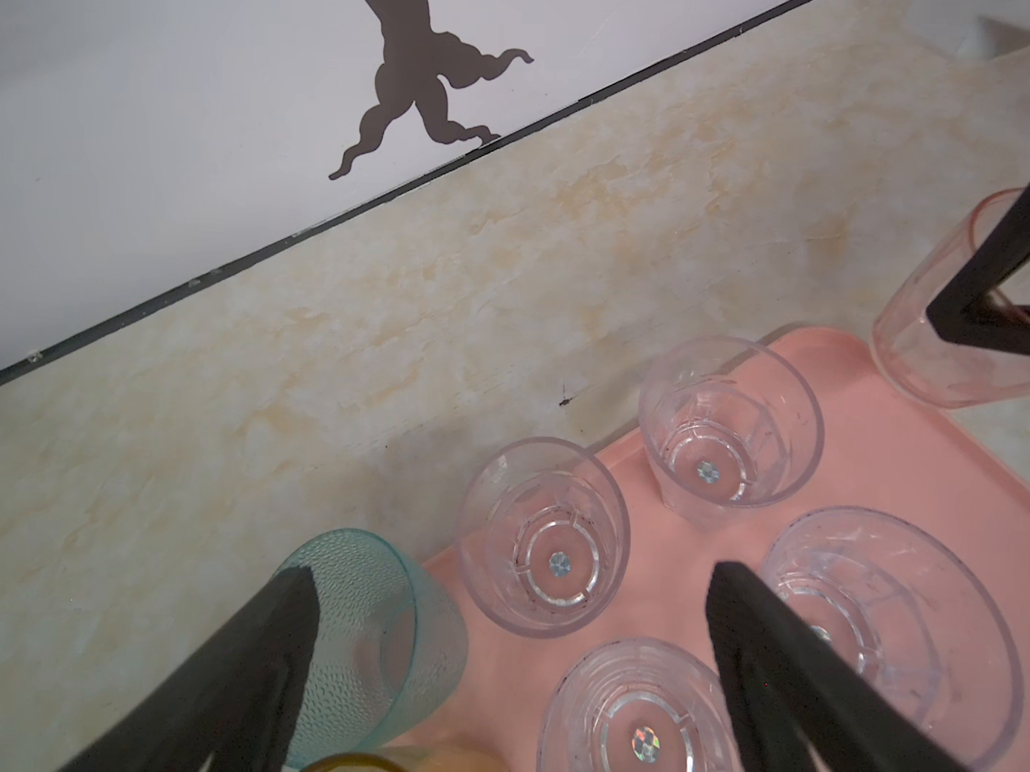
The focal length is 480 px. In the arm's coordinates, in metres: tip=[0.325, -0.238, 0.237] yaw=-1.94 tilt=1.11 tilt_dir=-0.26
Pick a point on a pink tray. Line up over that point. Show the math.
Pink tray: at (1005, 521)
Where the gripper would land: (590, 663)
Gap right in the image ~ 0.231 m
Gap up in the image ~ 0.054 m
Image right, in the arm's axes = (cos(yaw), sin(yaw)) = (cos(-1.94), sin(-1.94)) = (-0.361, -0.933)
Image up, in the arm's axes = (-sin(yaw), cos(yaw)) = (0.933, -0.361)
Move = gap right * image right + gap up * image up = 0.231 * (-0.361, -0.933) + 0.054 * (0.933, -0.361) = (-0.033, -0.235) m
Goal = tip + move = (0.325, -0.238) + (-0.033, -0.235) = (0.292, -0.473) m
Distance to move = sqrt((-0.033)**2 + (-0.235)**2) = 0.237 m
Lined up before moving (within 0.02 m)? 0.237 >= 0.02, so no
